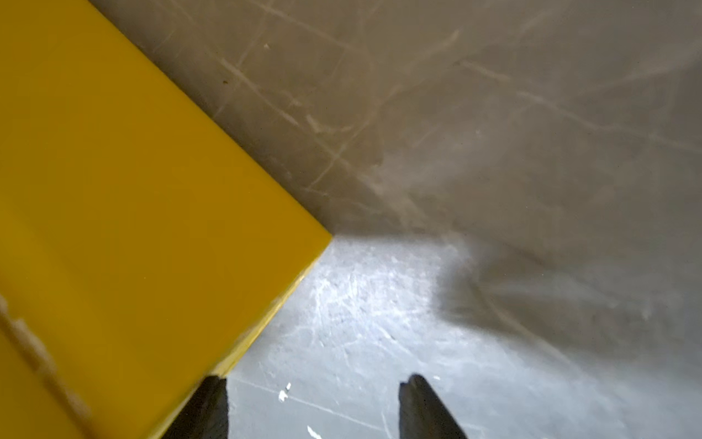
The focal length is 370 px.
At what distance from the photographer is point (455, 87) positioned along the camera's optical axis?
9.4 centimetres

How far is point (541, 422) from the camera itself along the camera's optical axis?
0.119 meters

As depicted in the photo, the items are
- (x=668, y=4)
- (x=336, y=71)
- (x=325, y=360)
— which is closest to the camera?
(x=668, y=4)

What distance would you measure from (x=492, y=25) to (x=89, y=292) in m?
0.107

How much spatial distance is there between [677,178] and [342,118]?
0.075 metres

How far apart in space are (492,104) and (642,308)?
56 millimetres

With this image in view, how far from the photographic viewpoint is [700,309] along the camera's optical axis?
3.73 inches

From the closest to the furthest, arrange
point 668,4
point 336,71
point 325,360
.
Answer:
point 668,4 → point 336,71 → point 325,360

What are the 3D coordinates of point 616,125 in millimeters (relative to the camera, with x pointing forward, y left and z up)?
(86, -56, 19)

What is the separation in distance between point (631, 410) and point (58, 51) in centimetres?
18.2

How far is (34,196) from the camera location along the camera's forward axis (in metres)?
0.079

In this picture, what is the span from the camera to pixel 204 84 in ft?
0.388

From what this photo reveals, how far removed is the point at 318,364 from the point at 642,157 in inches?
4.43

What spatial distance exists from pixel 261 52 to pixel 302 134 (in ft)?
0.087

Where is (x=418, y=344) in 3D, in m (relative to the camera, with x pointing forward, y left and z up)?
(0.125, -0.020, -0.036)

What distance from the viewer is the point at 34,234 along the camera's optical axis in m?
0.077

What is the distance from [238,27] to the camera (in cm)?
10.7

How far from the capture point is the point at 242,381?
0.165 m

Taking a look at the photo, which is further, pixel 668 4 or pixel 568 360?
pixel 568 360

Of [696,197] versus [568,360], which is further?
[568,360]

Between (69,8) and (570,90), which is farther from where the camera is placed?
(69,8)

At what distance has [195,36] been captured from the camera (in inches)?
4.46

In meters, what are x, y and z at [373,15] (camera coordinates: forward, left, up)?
(0.094, -0.006, 0.049)
